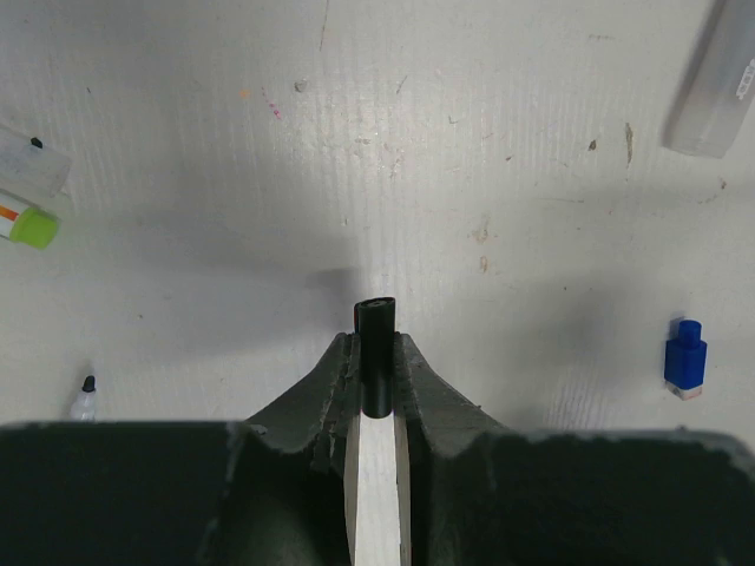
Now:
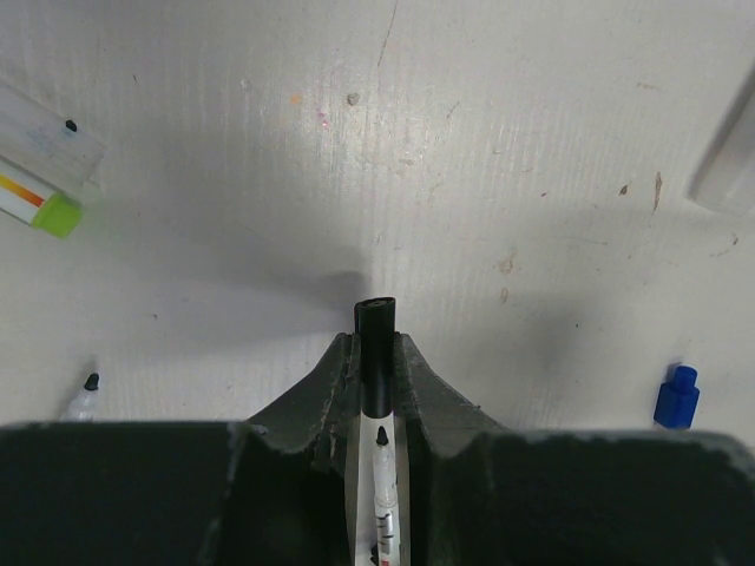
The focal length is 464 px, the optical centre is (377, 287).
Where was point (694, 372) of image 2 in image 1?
[698, 324]
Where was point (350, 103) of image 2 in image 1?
[299, 90]
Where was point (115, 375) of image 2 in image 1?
[111, 377]
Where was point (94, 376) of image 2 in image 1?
[91, 378]
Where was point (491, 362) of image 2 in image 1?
[481, 333]
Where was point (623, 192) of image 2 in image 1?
[592, 147]
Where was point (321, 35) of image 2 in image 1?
[260, 29]
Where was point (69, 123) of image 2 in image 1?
[34, 140]
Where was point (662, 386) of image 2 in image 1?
[667, 343]
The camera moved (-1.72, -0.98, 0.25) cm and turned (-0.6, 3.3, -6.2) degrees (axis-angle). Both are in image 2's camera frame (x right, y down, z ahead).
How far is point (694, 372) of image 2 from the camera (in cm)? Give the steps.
Match in image 1: (698, 324)
Lens distortion: small
Corrected for the turn = (698, 324) rotated by (0.6, -3.3, 6.2) degrees = (654, 350)
Disparity in x = 654 - 694 = -40 px
Pixels from centre = 654 - 377 = 277 px
Depth = (focal length * move right - pixels from centre * move ahead) / disparity = (464 * (-1.72) - 277 * 0.25) / (-40) = (-798.08 - 69.25) / (-40) = -867.33 / (-40) = 21.7 cm
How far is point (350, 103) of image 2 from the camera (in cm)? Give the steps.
Match in image 1: (299, 90)
Lens distortion: small
Corrected for the turn = (299, 90) rotated by (0.6, -3.3, 6.2) degrees = (293, 73)
Disparity in x = 293 - 350 = -57 px
Pixels from centre = 293 - 377 = -84 px
Depth = (focal length * move right - pixels from centre * move ahead) / disparity = (464 * (-1.72) - (-84) * 0.25) / (-57) = (-798.08 - (-21)) / (-57) = -777.08 / (-57) = 13.6 cm
